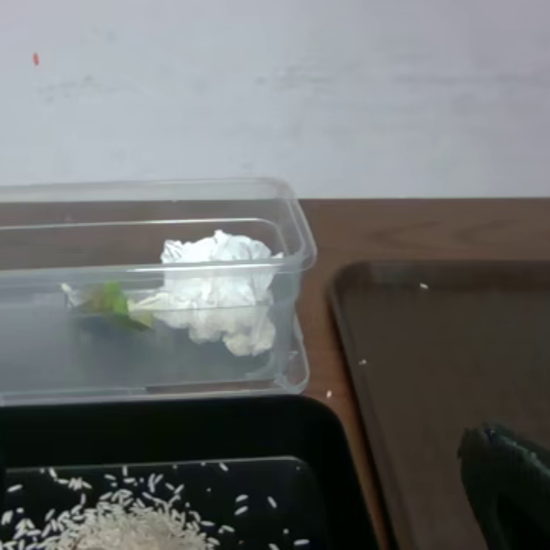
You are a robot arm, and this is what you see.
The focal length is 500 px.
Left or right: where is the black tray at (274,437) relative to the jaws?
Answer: Right.
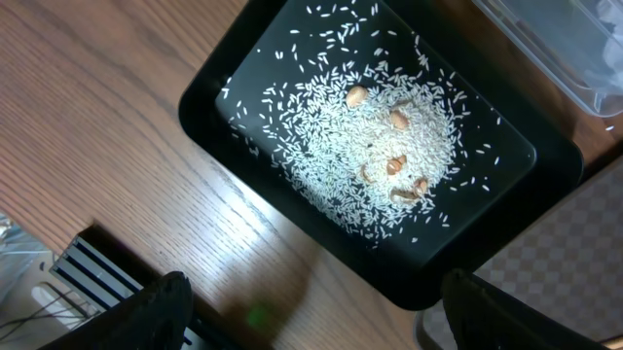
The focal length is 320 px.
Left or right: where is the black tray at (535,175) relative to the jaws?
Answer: Right.
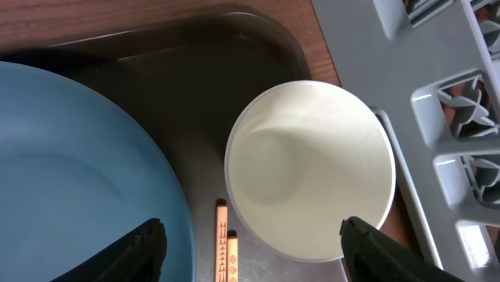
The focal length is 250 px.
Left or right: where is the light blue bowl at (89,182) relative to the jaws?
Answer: Left.
